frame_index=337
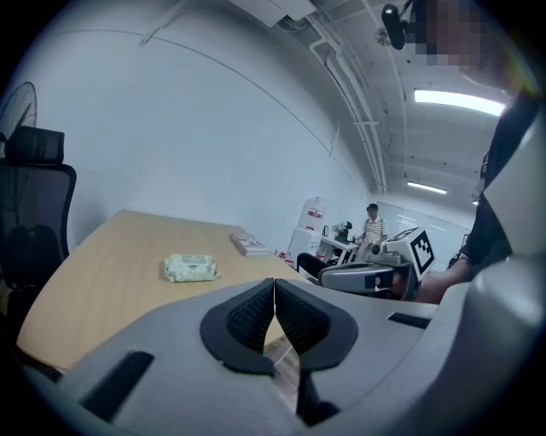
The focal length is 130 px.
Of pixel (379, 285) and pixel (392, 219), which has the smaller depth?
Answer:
pixel (379, 285)
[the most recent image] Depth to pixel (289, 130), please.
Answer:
1.33 meters
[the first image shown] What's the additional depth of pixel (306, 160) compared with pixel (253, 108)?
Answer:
0.61 meters
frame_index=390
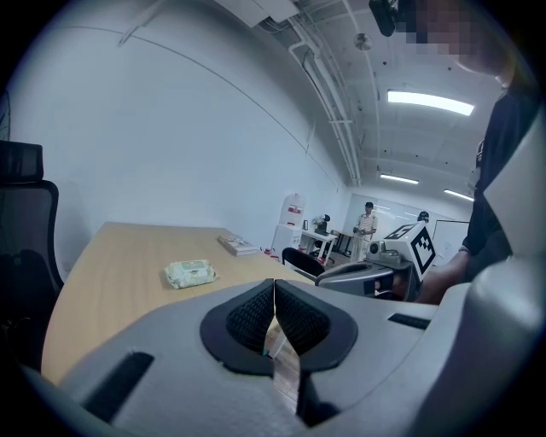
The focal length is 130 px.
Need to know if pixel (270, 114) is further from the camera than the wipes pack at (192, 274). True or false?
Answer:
true
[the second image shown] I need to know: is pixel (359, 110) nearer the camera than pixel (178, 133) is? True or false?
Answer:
false
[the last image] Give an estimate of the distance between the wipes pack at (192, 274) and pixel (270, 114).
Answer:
1.76 meters
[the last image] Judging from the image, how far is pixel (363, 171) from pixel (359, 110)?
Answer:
2.69 meters
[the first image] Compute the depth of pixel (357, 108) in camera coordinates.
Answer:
1.36 meters
